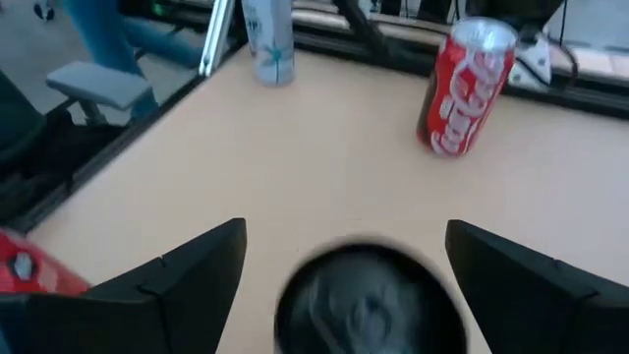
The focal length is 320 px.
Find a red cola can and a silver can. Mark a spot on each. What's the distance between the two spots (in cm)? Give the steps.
Red cola can: at (477, 50), depth: about 26.0 cm
Silver can: at (262, 42), depth: about 38.6 cm
Difference in the image plane: about 20.7 cm
Depth difference = 38.6 - 26.0 = 12.6 cm
Straight-line distance = sqrt(difference in the image plane^2 + depth difference^2) = sqrt(20.7^2 + 12.6^2) = 24.2 cm
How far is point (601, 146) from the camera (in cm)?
36.0
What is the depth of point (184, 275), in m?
0.07
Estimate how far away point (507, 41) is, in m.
0.26
